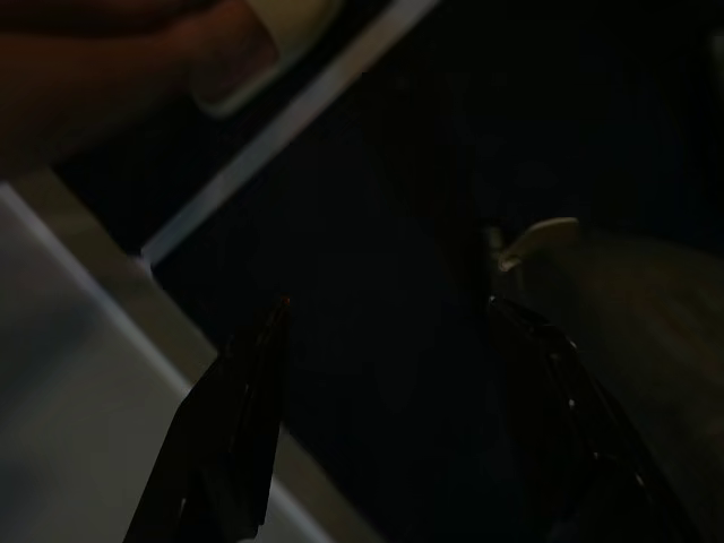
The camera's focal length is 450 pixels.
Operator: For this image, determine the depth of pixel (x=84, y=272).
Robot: 0.501 metres.
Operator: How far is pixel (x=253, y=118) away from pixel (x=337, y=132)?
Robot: 0.103 metres.
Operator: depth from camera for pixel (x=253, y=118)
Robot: 0.546 metres.
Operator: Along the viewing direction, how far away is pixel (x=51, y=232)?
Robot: 0.503 metres.
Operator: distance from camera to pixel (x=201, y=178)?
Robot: 0.564 metres.
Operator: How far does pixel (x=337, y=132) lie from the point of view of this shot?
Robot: 0.542 metres.
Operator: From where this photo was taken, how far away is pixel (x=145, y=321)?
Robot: 0.514 metres.
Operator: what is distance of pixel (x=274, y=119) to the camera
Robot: 0.545 metres.
